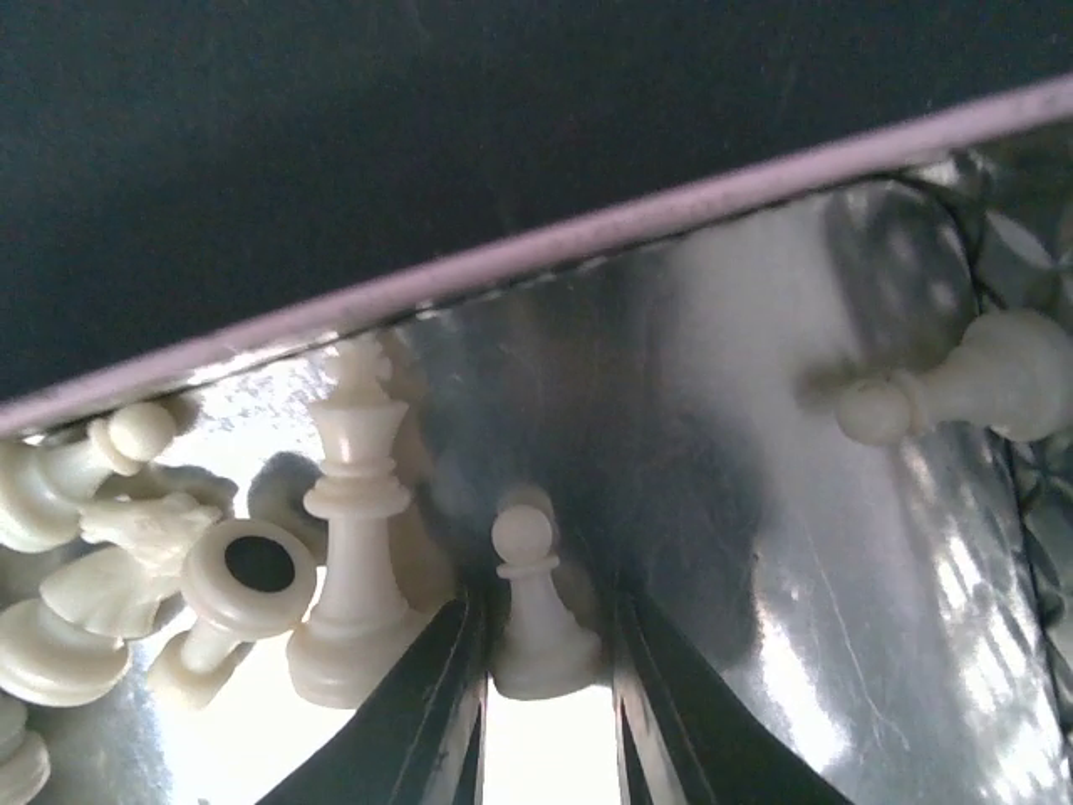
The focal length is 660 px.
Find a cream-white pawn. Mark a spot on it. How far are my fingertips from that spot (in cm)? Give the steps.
Where the fingertips would meet: at (548, 633), depth ~ 9.6 cm
Cream-white pawn: at (545, 658), depth ~ 9.0 cm
Forward = object depth - fingertip depth = 9.0 - 9.6 = -0.6 cm
Right of the fingertips ~ -0.1 cm
Down from the fingertips ~ 0.1 cm
Total distance = sqrt(forward**2 + right**2 + down**2) = sqrt((-0.6)**2 + (-0.1)**2 + 0.1**2) = 0.6 cm
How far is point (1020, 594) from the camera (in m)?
0.09
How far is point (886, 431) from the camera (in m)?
0.08
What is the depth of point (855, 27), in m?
0.09
